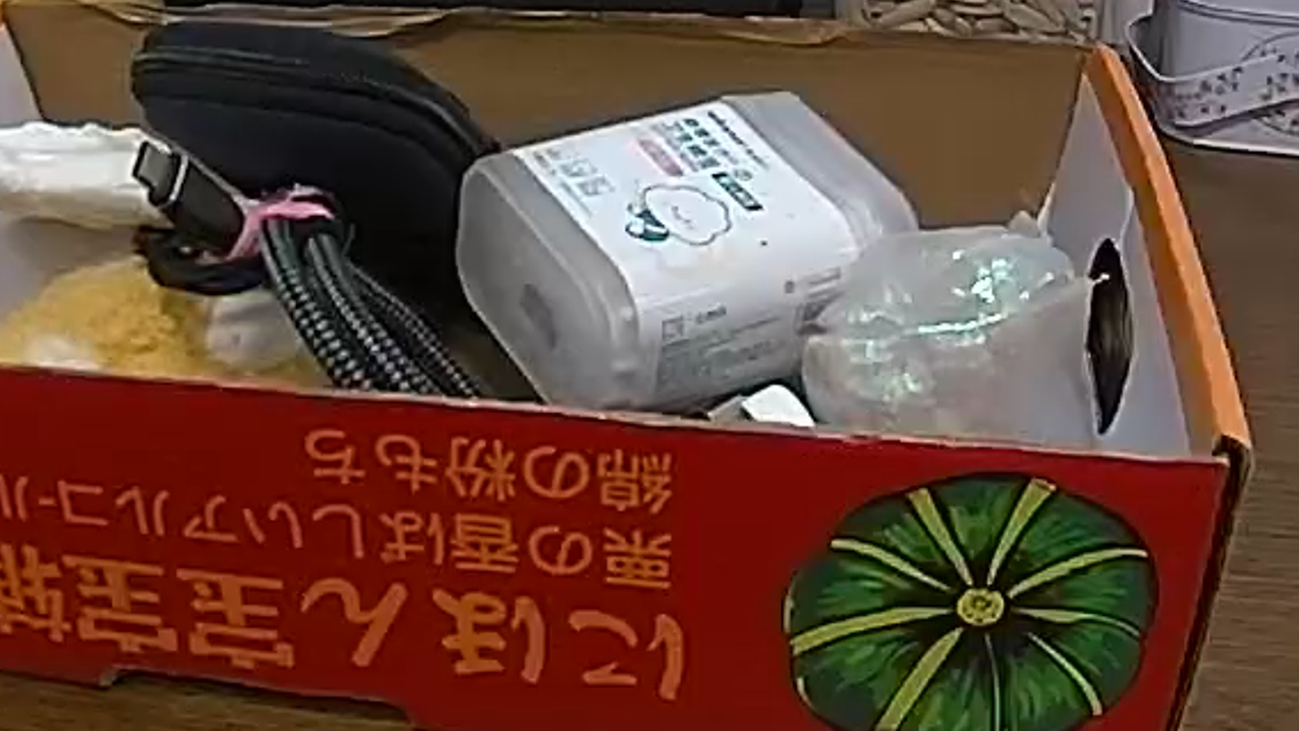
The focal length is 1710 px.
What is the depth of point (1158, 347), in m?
0.307
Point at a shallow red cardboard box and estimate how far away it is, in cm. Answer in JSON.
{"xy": [356, 576], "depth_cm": 28.1}
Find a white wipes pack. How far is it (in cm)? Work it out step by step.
Pixel: (676, 234)
Opposite edges: (474, 310), (911, 209)
Apparent size = sqrt((911 - 474)^2 + (310 - 209)^2) = 449 px
Physical size ≈ 9.8 cm
Depth = focal length * physical size / apparent size = 1710 * 9.8 / 449 = 37.3 cm
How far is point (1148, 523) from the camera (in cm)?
25.1
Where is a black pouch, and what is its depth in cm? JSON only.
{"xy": [289, 113], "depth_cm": 33.8}
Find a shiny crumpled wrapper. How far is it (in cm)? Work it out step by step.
Pixel: (942, 333)
Opposite edges: (805, 351), (1088, 331)
Apparent size = sqrt((1088 - 805)^2 + (351 - 331)^2) = 284 px
Physical size ≈ 5.6 cm
Depth = focal length * physical size / apparent size = 1710 * 5.6 / 284 = 33.7 cm
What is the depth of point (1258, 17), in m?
0.555
